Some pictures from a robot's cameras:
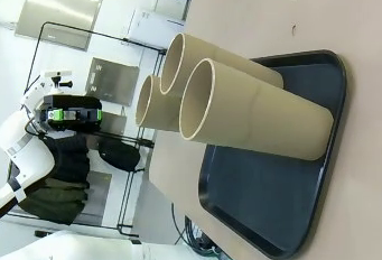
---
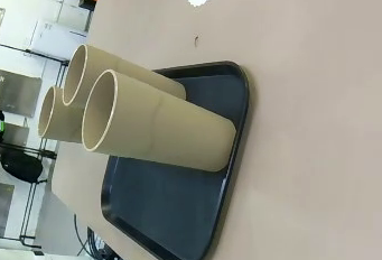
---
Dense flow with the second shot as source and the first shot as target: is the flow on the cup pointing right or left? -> right
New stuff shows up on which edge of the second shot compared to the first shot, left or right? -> right
